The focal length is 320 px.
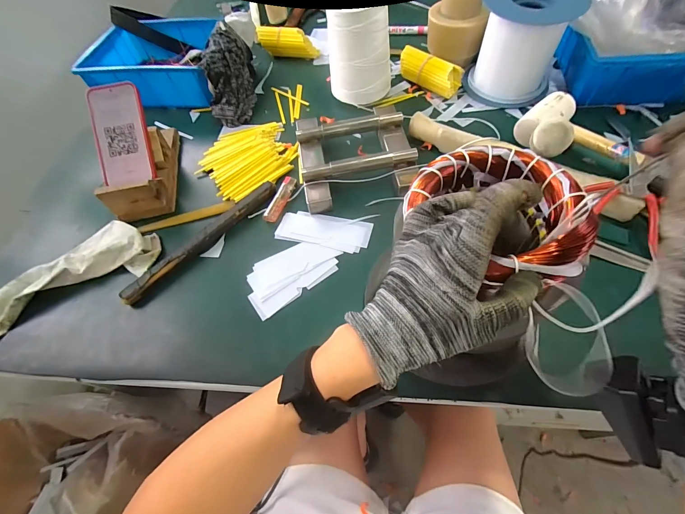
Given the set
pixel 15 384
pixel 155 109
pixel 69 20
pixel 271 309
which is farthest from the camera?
pixel 69 20

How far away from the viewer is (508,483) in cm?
47.5

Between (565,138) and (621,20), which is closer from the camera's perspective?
(565,138)

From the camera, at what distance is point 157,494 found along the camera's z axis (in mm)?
229

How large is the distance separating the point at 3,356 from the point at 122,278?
0.518 feet

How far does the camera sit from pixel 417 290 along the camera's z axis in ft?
0.665

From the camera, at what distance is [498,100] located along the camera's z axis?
1.925 ft

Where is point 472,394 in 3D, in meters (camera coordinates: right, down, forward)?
(0.144, 0.151, 0.358)

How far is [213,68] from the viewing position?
1.939 feet

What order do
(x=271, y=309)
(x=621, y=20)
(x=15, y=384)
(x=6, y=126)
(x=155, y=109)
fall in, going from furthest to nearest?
1. (x=6, y=126)
2. (x=15, y=384)
3. (x=155, y=109)
4. (x=621, y=20)
5. (x=271, y=309)

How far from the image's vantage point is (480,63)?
1.911 feet

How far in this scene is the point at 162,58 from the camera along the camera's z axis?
0.733 metres

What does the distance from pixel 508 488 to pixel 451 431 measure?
0.101m

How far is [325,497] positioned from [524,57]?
74.1cm

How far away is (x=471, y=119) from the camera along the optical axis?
1.858ft

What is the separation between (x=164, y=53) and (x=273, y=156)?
436mm

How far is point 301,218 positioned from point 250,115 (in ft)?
0.931

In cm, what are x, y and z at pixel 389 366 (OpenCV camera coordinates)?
(2.9, 6.8, 20.2)

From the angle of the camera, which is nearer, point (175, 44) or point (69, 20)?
point (175, 44)

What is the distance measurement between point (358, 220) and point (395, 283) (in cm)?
27.2

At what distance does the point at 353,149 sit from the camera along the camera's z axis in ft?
1.885

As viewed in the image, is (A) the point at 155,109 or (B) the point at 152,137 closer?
(B) the point at 152,137

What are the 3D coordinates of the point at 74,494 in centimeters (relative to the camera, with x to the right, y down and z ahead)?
(-58.0, 51.3, 70.1)
